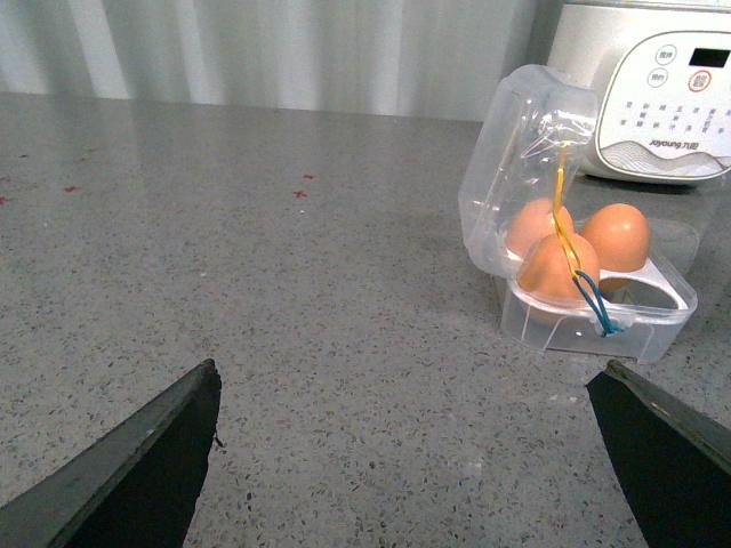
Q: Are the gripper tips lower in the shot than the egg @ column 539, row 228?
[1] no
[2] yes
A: [2] yes
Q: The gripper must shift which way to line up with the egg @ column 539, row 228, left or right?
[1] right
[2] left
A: [1] right
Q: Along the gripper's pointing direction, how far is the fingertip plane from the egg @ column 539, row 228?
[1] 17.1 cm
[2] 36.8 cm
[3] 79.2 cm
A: [1] 17.1 cm
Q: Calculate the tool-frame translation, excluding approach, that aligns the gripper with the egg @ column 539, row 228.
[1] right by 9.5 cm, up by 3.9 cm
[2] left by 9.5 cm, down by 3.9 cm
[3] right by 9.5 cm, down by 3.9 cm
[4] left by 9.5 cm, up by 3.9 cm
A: [3] right by 9.5 cm, down by 3.9 cm
